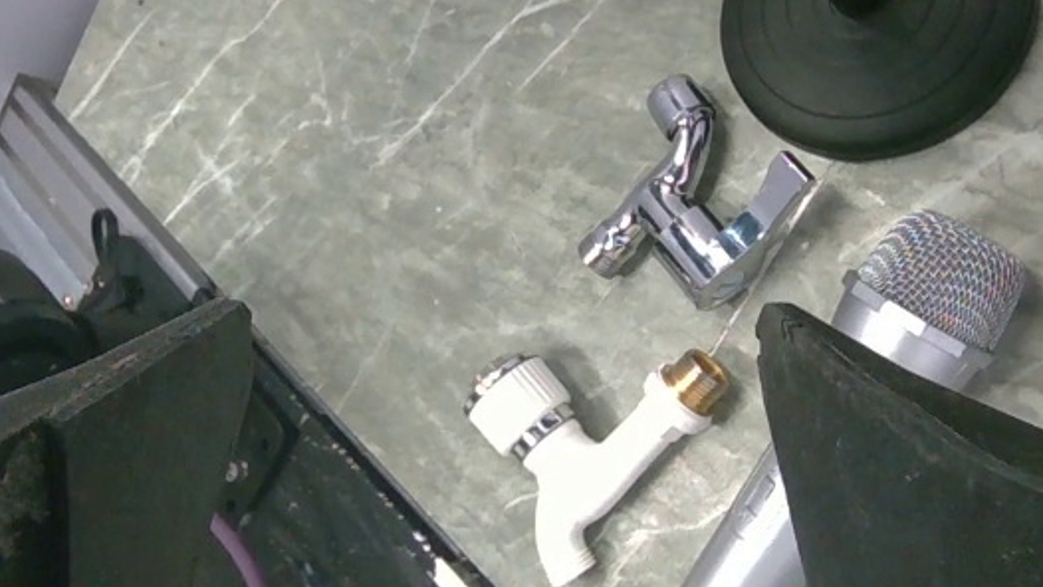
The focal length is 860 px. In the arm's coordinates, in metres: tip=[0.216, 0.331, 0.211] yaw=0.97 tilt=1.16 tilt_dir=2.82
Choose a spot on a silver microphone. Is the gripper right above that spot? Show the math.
Silver microphone: at (907, 314)
Spot straight below the gripper: (818, 356)
Offset right in the image ≈ 0.039 m
Offset up in the image ≈ 0.010 m
Image right, in the arm's axes = (cos(yaw), sin(yaw)) = (cos(0.97), sin(0.97)) = (0.565, 0.825)
Image up, in the arm's axes = (-sin(yaw), cos(yaw)) = (-0.825, 0.565)
Move = offset right × image right + offset up × image up = 0.039 × (0.565, 0.825) + 0.010 × (-0.825, 0.565) = (0.014, 0.038) m
New position = tip + move = (0.216, 0.331) + (0.014, 0.038) = (0.230, 0.369) m
Distance to move = √(0.014² + 0.038²) = 0.040 m
Lined up (within 0.02 m)? 0.040 ≥ 0.02, so no
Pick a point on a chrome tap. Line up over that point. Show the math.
Chrome tap: at (698, 215)
Spot straight below the gripper: (818, 356)
Offset right in the image ≈ -0.033 m
Offset up in the image ≈ 0.052 m
Image right, in the arm's axes = (cos(yaw), sin(yaw)) = (cos(0.97), sin(0.97)) = (0.565, 0.825)
Image up, in the arm's axes = (-sin(yaw), cos(yaw)) = (-0.825, 0.565)
Move = offset right × image right + offset up × image up = -0.033 × (0.565, 0.825) + 0.052 × (-0.825, 0.565) = (-0.062, 0.002) m
New position = tip + move = (0.216, 0.331) + (-0.062, 0.002) = (0.154, 0.333) m
Distance to move = √((-0.062)² + 0.002²) = 0.062 m
Lined up before moving (within 0.02 m)? 0.062 ≥ 0.02, so no
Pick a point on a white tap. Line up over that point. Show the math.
White tap: at (579, 453)
Spot straight below the gripper: (818, 356)
Offset right in the image ≈ -0.087 m
Offset up in the image ≈ -0.036 m
Image right, in the arm's axes = (cos(yaw), sin(yaw)) = (cos(0.97), sin(0.97)) = (0.565, 0.825)
Image up, in the arm's axes = (-sin(yaw), cos(yaw)) = (-0.825, 0.565)
Move = offset right × image right + offset up × image up = -0.087 × (0.565, 0.825) + (-0.036) × (-0.825, 0.565) = (-0.019, -0.092) m
New position = tip + move = (0.216, 0.331) + (-0.019, -0.092) = (0.197, 0.239) m
Distance to move = √((-0.019)² + (-0.092)²) = 0.094 m
Lined up before moving (within 0.02 m)? 0.094 ≥ 0.02, so no
